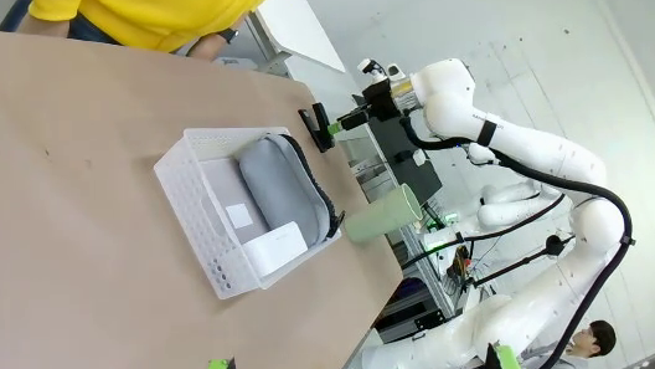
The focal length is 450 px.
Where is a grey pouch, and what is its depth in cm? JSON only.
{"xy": [287, 194], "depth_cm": 70.1}
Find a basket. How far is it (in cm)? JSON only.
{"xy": [199, 175], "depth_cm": 51.0}
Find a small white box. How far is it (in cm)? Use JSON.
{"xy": [282, 245], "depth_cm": 59.5}
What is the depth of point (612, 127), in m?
2.43
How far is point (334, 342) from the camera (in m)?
0.74
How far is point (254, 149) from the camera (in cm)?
69.3
